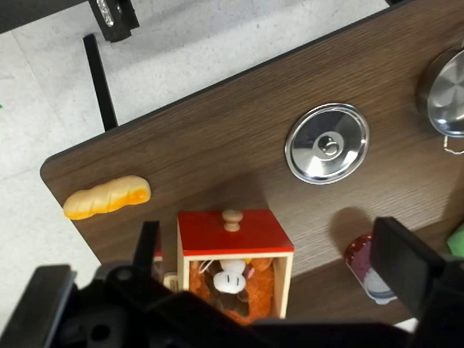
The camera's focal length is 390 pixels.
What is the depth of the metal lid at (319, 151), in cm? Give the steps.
Actual span: about 9.6 cm
Endpoints: (295, 176), (358, 113)
Span in the image = sqrt((358 - 295)^2 + (176 - 113)^2) = 89 px
Distance = focal length * actual span / span in the image = 390 * 9.6 / 89 = 42.1 cm
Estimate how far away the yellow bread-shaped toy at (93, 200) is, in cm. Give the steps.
Actual span: about 10.1 cm
Endpoints: (63, 209), (149, 185)
Span in the image = sqrt((149 - 63)^2 + (209 - 185)^2) = 89 px
Distance = focal length * actual span / span in the image = 390 * 10.1 / 89 = 44.3 cm
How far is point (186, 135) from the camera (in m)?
0.434
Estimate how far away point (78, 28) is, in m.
1.029
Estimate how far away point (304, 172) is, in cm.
45.7
